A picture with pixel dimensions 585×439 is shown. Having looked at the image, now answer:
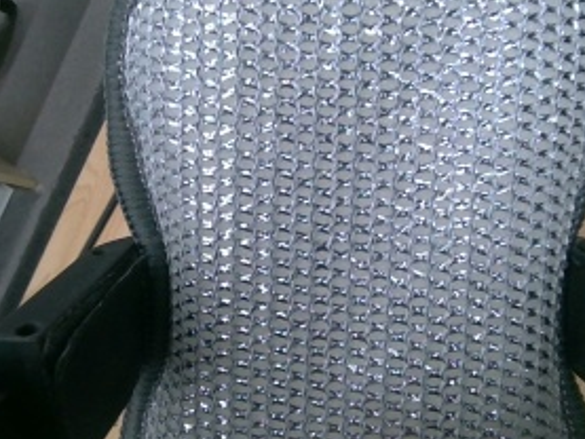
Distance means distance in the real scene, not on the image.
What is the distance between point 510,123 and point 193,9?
5.6 centimetres

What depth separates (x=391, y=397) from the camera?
7.9 cm

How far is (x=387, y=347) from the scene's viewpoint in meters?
0.079

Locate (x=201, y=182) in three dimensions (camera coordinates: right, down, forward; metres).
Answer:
(-0.015, -0.006, 0.078)

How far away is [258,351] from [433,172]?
4.3cm

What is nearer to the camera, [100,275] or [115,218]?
[100,275]

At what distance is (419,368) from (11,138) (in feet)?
5.096

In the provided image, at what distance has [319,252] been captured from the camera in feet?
0.256

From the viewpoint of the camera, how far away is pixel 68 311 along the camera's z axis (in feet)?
0.210

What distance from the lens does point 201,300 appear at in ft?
0.263

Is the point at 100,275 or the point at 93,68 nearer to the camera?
the point at 100,275

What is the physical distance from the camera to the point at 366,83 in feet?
0.248

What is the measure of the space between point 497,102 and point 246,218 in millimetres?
46

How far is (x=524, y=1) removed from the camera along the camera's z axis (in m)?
0.075

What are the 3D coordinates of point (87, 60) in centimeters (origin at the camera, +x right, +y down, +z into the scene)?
(-55.8, -43.5, 125.7)

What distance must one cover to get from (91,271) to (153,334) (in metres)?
0.017

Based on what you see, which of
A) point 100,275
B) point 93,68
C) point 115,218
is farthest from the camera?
point 93,68

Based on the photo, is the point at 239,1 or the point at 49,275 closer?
the point at 239,1

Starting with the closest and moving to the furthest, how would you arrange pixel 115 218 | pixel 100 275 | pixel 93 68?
pixel 100 275 → pixel 115 218 → pixel 93 68

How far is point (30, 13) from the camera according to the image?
1413 millimetres

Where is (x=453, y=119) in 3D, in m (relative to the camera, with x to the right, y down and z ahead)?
(0.027, -0.017, 0.076)

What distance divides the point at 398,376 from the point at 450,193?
0.033 m

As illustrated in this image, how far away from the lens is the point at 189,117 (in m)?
0.077
